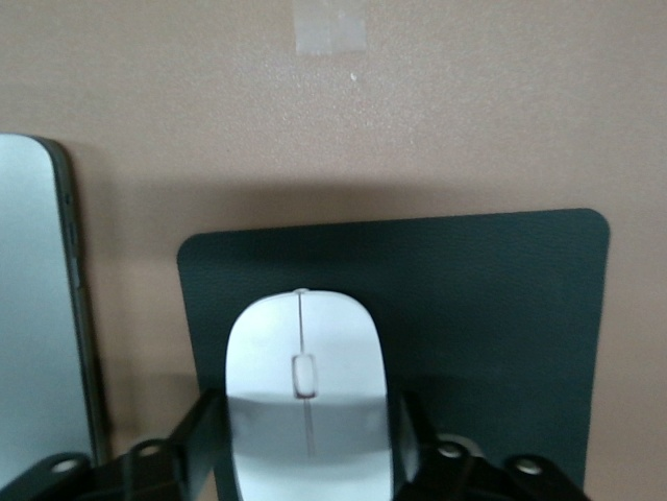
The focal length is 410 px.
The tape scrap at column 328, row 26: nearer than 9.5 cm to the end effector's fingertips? no
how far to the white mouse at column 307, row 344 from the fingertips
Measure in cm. 3.5 cm
